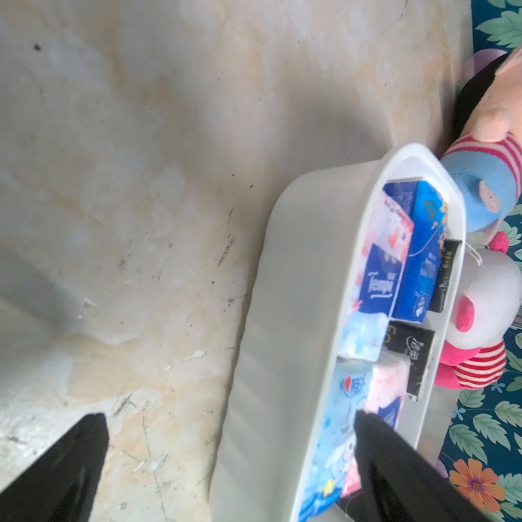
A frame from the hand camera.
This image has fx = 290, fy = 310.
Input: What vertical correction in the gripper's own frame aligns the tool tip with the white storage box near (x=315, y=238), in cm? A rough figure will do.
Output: 4 cm up
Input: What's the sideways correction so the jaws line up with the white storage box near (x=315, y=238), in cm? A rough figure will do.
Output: 4 cm right
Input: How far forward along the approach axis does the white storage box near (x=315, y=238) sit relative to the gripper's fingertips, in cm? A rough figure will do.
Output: 6 cm
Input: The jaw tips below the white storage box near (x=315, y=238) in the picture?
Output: yes
